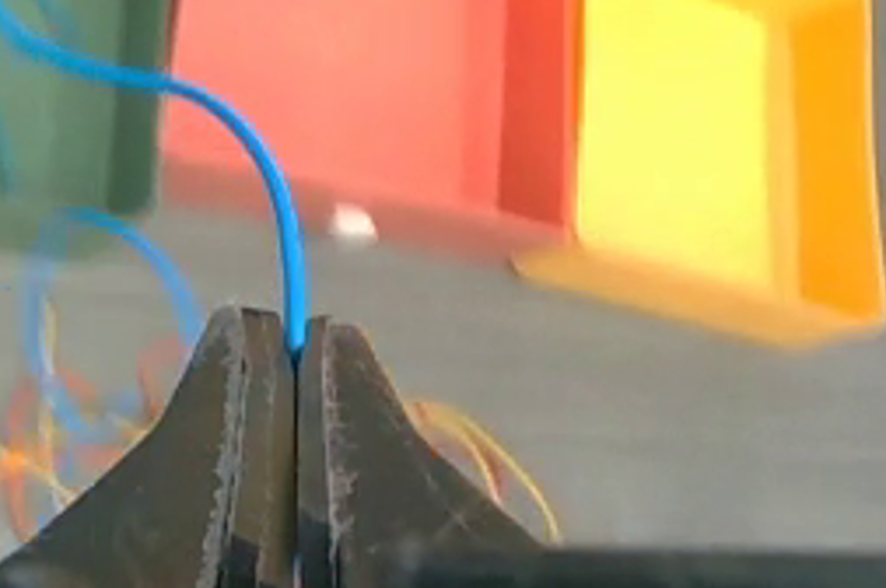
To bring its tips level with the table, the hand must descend 38.9 cm.
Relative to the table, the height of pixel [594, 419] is 0.0 cm.
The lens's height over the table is 52.2 cm.
